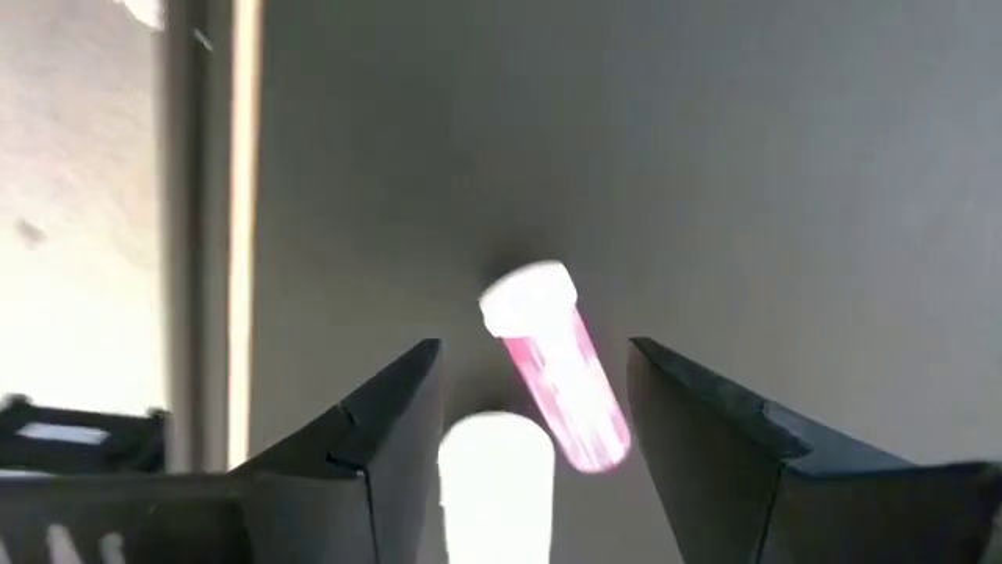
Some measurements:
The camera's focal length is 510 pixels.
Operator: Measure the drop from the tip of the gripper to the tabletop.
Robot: 5.2 cm.
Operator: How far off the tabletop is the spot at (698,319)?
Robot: 0.0 cm.
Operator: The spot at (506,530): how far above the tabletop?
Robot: 2.3 cm.
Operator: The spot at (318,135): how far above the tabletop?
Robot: 0.0 cm.
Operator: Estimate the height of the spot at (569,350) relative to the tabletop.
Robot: 1.9 cm.
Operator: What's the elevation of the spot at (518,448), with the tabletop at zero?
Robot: 1.5 cm.
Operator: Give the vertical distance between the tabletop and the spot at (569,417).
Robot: 1.8 cm.
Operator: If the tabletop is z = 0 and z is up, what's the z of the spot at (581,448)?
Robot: 1.8 cm.
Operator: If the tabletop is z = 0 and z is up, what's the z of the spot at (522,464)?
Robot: 1.7 cm.
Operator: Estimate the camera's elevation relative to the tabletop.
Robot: 15.0 cm.
